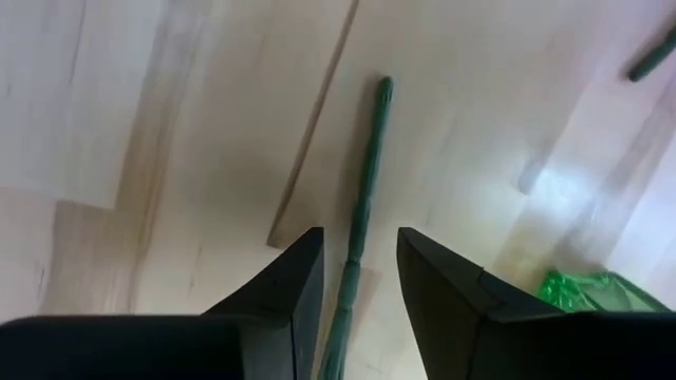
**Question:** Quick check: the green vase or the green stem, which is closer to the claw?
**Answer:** the green stem

